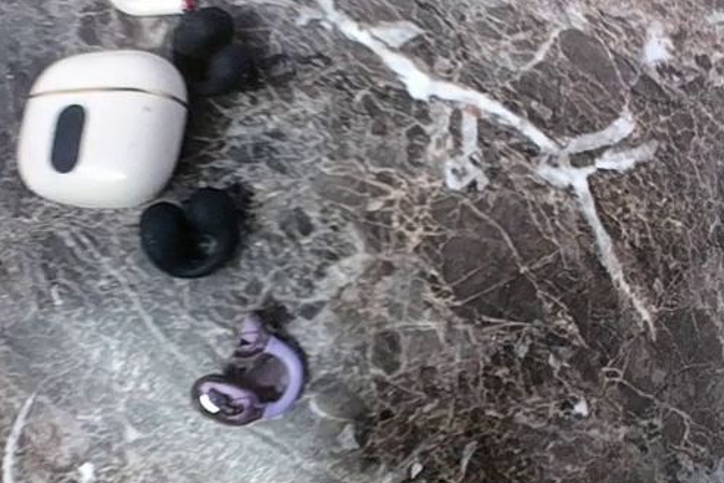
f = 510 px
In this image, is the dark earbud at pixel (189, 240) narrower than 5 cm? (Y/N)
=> Y.
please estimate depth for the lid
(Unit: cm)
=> 11.9 cm.
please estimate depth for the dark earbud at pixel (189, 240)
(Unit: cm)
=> 12.7 cm.
